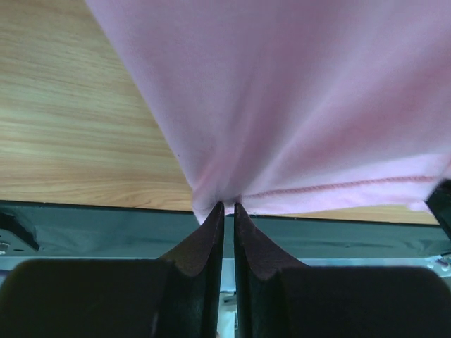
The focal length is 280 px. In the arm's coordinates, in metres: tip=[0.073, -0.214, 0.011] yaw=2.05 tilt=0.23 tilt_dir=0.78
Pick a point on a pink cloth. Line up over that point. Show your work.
Pink cloth: pixel (292, 105)
Going straight down, the gripper lands at: (227, 198)
Gap right in the picture ≈ 0.020 m
Gap up in the picture ≈ 0.077 m
Picture right, in the arm's axes = (cos(yaw), sin(yaw)) = (cos(2.05), sin(2.05)) = (-0.461, 0.887)
Picture up, in the arm's axes = (-sin(yaw), cos(yaw)) = (-0.887, -0.461)
Move = gap right * picture right + gap up * picture up = 0.020 * (-0.461, 0.887) + 0.077 * (-0.887, -0.461) = (-0.078, -0.018) m
Goal = tip + move = (0.073, -0.214) + (-0.078, -0.018) = (-0.005, -0.232) m
Distance to move = sqrt((-0.078)^2 + (-0.018)^2) = 0.080 m
Lined up before moving (within 0.02 m)? 0.080 >= 0.02, so no
